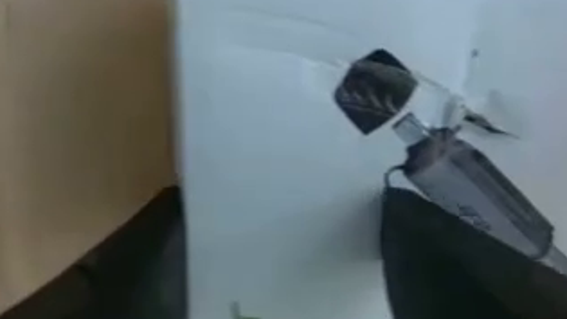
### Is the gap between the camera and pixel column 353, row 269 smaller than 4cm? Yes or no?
No.

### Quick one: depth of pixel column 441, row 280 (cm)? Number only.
8.4

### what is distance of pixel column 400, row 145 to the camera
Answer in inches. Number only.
4.0

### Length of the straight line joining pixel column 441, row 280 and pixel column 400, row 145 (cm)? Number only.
2.6

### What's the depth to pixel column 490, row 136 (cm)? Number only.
10.7

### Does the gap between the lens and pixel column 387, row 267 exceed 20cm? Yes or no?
No.

